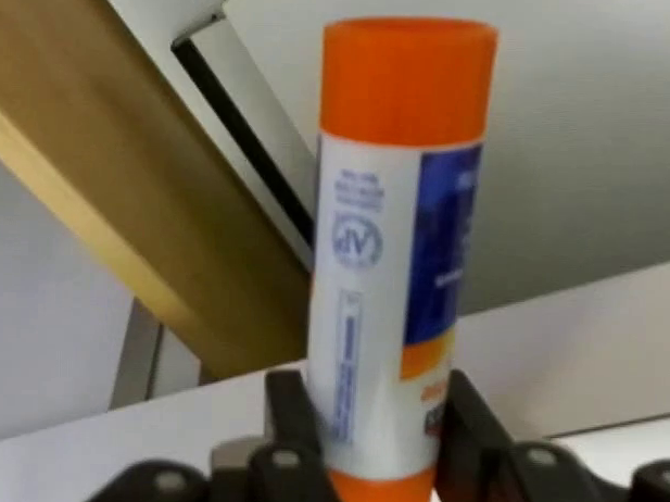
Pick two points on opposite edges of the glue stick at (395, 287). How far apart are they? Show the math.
Actual size ≈ 2.4 cm
Endpoints: (314, 276), (457, 296)
Size in the image = √((457 − 314)² + (296 − 276)²) = 144 px
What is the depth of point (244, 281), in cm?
27.7
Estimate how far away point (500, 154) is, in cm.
26.1
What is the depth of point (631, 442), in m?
0.169
